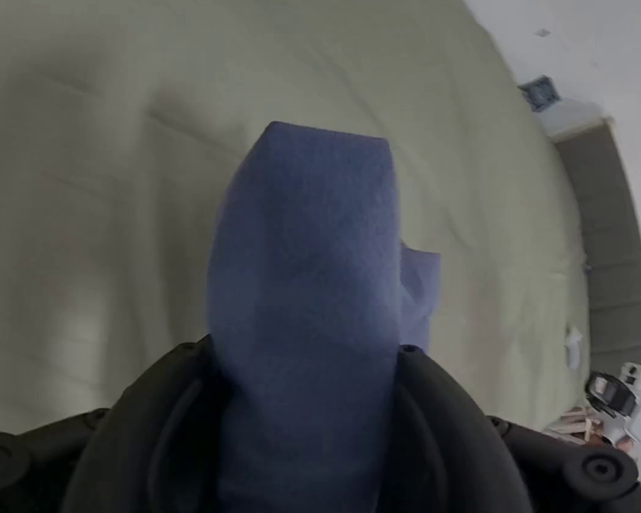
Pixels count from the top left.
What's the distance to the spot at (64, 375) from the camera position? I need it in millimeters. No need to be exact.

116 millimetres

Would the spot at (207, 27) be more than 300 millimetres from the camera in this shot?

no

Can you estimate how far the spot at (207, 27) is from the spot at (185, 196)? I need it in millimeters. No need to be exact.

118 millimetres

Distance of the spot at (38, 6) relative to the spot at (99, 48)? I need it in millimeters. No need to be exact.

47 millimetres

In terms of distance to the camera, which is greater: the spot at (51, 205) or the spot at (185, 196)?

the spot at (185, 196)

